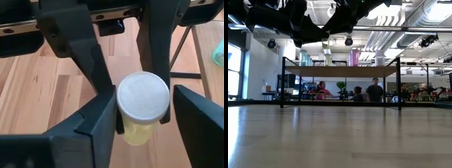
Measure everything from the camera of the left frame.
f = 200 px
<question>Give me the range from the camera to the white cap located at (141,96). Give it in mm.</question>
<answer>Around 98 mm</answer>
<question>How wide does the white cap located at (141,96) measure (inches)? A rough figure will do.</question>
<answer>Around 1 in</answer>
